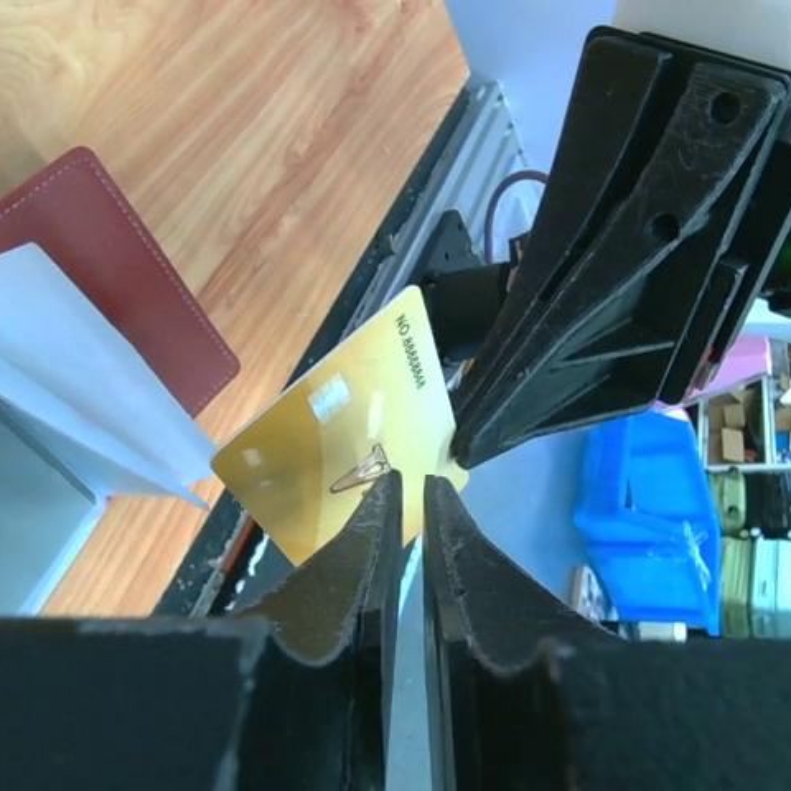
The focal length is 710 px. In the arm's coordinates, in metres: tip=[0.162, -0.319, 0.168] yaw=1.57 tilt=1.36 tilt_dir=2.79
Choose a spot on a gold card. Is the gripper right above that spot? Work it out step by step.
Gold card: at (360, 421)
Going straight down, the gripper lands at: (11, 518)
Offset right in the picture ≈ -0.008 m, after correcting for the viewing angle (in raw pixels, the point is right of the landing spot)
Offset up in the picture ≈ 0.013 m
Picture right, in the arm's axes = (cos(yaw), sin(yaw)) = (cos(1.57), sin(1.57)) = (0.001, 1.000)
Picture up, in the arm's axes = (-sin(yaw), cos(yaw)) = (-1.000, 0.001)
Move = offset right × picture right + offset up × picture up = -0.008 × (0.001, 1.000) + 0.013 × (-1.000, 0.001) = (-0.013, -0.008) m
Goal = tip + move = (0.162, -0.319) + (-0.013, -0.008) = (0.149, -0.327) m
Length of the move = √((-0.013)² + (-0.008)²) = 0.015 m
Lined up (within 0.02 m)? 0.015 < 0.02, so yes
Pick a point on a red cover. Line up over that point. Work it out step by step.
Red cover: at (68, 213)
Going straight down, the gripper lands at: (11, 518)
Offset right in the picture ≈ -0.009 m, after correcting for the viewing angle (in raw pixels, the point is right of the landing spot)
Offset up in the picture ≈ 0.099 m
Picture right, in the arm's axes = (cos(yaw), sin(yaw)) = (cos(1.57), sin(1.57)) = (0.001, 1.000)
Picture up, in the arm's axes = (-sin(yaw), cos(yaw)) = (-1.000, 0.001)
Move = offset right × picture right + offset up × picture up = -0.009 × (0.001, 1.000) + 0.099 × (-1.000, 0.001) = (-0.099, -0.009) m
Goal = tip + move = (0.162, -0.319) + (-0.099, -0.009) = (0.063, -0.328) m
Length of the move = √((-0.099)² + (-0.009)²) = 0.099 m
Already lined up (within 0.02 m)? 0.099 ≥ 0.02, so no
